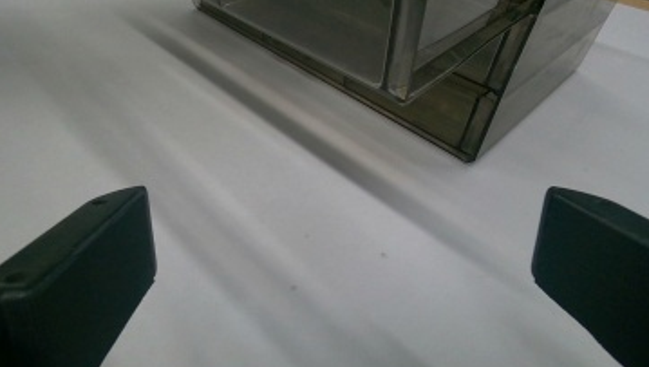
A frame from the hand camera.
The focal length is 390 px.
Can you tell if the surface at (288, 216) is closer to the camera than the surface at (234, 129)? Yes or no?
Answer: yes
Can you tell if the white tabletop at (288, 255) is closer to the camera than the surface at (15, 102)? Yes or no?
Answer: yes
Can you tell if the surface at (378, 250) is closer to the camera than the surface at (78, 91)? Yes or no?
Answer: yes
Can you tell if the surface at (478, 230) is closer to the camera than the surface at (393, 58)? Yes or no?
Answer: no
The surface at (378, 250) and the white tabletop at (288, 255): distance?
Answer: 33 mm
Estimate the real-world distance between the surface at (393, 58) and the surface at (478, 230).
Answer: 90 mm
